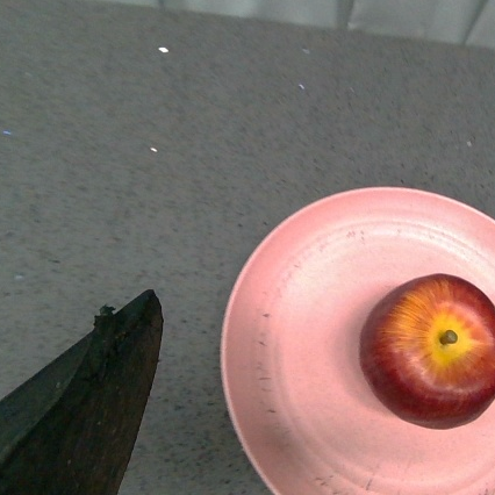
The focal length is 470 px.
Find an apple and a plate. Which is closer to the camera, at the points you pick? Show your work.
Apple: at (436, 346), depth ≈ 23.6 cm
Plate: at (316, 433), depth ≈ 27.3 cm
Compare the depths: 23.6 < 27.3
Closer: apple
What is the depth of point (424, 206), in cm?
34.4
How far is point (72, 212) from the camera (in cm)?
35.2
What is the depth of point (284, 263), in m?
0.316
